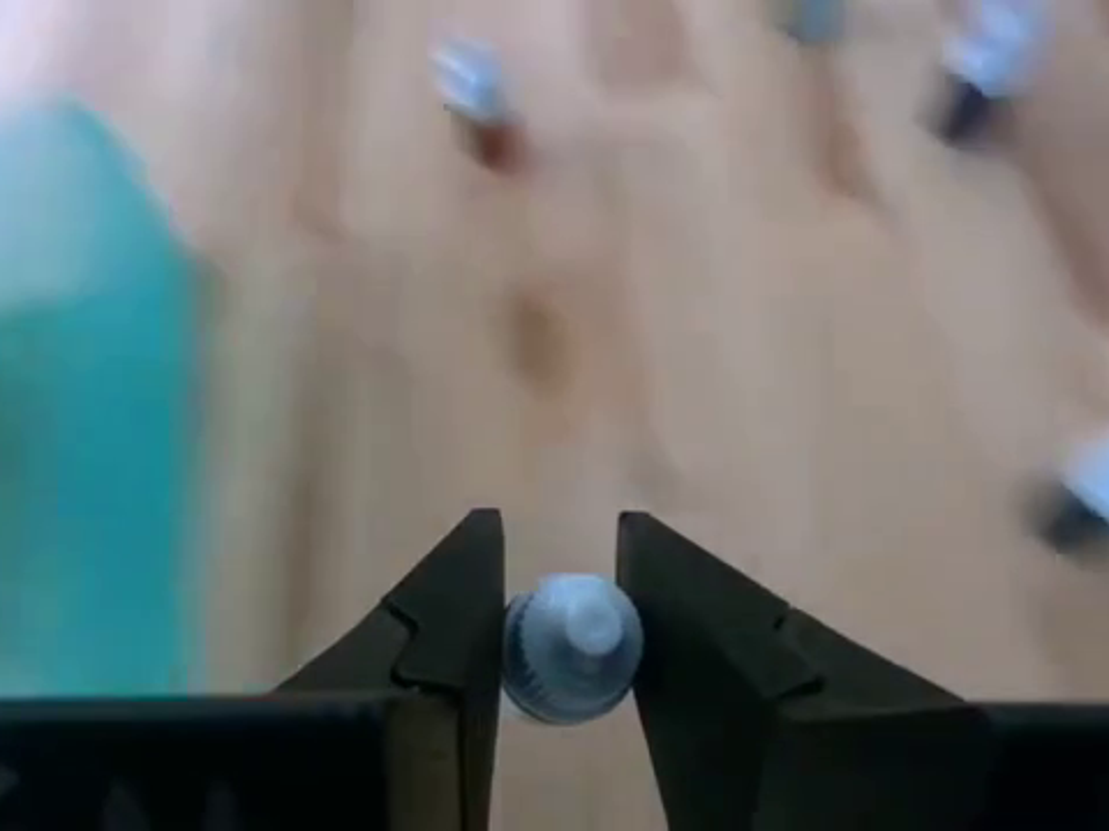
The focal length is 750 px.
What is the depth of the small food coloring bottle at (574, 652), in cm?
8.5
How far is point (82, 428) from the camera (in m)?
0.26
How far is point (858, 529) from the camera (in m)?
0.20
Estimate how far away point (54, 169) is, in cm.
32.6
